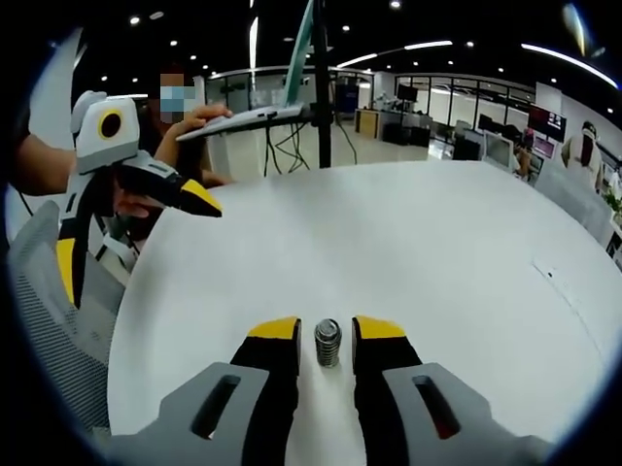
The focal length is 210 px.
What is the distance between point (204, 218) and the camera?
0.314 m

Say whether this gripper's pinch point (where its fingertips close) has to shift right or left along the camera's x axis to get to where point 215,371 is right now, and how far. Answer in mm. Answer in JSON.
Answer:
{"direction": "left", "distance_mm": 41}

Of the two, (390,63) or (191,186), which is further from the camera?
(390,63)

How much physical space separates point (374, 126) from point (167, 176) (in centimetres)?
506.6

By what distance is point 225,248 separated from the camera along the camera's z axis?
0.825ft

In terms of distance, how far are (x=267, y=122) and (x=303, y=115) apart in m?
0.079

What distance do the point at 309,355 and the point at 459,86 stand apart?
252.41 inches

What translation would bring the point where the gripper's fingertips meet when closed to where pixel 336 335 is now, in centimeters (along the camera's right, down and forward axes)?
(0.6, -0.1, -1.9)

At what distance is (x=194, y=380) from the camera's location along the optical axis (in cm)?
4.6

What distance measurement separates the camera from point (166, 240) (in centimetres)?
26.5

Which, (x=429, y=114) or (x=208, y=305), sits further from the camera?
(x=429, y=114)

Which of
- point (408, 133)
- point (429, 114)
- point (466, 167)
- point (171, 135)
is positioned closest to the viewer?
point (171, 135)

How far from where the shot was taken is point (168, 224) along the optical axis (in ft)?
0.995

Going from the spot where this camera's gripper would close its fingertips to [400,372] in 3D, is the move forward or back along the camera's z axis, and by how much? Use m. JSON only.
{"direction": "back", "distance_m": 0.072}

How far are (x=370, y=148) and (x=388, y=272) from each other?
421.6 cm

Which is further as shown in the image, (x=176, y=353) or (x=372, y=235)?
(x=372, y=235)

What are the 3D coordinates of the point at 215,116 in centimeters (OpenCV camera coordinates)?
(-22.4, -24.2, 35.7)

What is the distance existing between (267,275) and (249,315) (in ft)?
0.174

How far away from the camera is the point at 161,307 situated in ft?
0.542

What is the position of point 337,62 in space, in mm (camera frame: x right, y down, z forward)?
(533, -4739, 4443)

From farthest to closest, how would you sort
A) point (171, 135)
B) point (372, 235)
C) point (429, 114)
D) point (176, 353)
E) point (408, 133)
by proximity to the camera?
point (429, 114), point (408, 133), point (171, 135), point (372, 235), point (176, 353)

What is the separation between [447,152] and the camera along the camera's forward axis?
12.895 feet

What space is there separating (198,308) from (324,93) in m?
0.539

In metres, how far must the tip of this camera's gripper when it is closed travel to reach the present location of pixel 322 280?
0.083

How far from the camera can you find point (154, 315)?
0.155 m

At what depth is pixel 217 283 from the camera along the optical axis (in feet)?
0.658

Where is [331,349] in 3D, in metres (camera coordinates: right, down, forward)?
(0.008, 0.074, 0.110)
